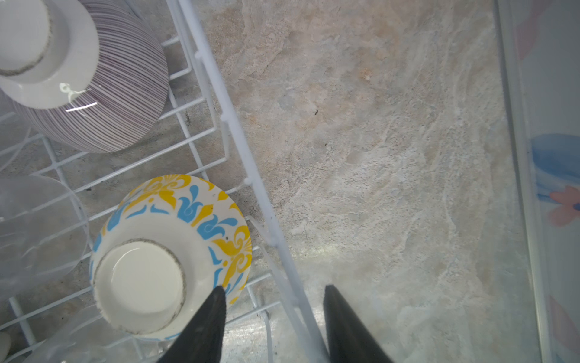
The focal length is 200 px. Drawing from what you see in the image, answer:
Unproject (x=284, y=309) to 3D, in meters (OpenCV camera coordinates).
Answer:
(0.010, 0.113, 0.192)

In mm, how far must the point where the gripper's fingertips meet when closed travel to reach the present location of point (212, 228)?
60

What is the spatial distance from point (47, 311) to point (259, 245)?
0.715ft

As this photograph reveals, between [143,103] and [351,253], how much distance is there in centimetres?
21.7

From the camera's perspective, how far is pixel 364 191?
0.657 feet

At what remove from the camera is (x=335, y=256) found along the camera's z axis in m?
0.20

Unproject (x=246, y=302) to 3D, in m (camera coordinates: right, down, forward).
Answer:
(-0.028, 0.113, 0.203)

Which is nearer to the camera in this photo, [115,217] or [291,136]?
[115,217]

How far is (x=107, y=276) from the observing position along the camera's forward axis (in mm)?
115

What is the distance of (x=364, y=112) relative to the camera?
19.7 centimetres

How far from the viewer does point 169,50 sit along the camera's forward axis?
0.636 ft

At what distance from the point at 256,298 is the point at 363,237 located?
0.12 metres

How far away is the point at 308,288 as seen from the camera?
0.20m

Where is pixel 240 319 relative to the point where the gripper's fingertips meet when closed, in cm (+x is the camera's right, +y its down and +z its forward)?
(-3.2, 7.9, 10.9)

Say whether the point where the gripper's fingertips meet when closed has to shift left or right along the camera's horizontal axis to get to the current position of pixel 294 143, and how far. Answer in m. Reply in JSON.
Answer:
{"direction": "right", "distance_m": 0.020}

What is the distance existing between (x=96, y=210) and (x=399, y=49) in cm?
32.8

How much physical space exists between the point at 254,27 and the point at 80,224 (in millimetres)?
245

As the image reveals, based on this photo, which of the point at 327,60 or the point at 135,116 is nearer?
the point at 135,116

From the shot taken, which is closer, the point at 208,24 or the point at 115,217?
the point at 115,217

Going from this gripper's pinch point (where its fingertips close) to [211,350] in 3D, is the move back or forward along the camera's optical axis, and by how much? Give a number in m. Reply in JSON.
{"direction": "back", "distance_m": 0.019}

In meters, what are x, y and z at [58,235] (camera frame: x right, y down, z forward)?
(-0.210, 0.049, 0.198)

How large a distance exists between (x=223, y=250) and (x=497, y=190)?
26.7cm

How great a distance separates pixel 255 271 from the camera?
20.2 centimetres

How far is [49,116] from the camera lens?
5.16 inches

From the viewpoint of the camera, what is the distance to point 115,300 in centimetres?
11.6
